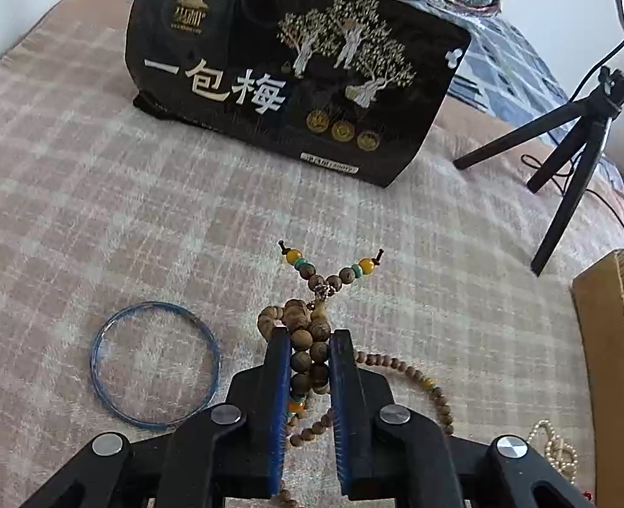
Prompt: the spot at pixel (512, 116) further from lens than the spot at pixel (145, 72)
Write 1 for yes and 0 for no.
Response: 1

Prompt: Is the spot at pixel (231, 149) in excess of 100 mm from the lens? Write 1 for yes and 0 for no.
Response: 1

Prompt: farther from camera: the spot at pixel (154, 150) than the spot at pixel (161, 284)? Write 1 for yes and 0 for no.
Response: 1

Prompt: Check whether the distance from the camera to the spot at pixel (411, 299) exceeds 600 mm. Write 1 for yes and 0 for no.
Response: 0

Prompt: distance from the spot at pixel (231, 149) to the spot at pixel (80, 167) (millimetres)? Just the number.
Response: 116

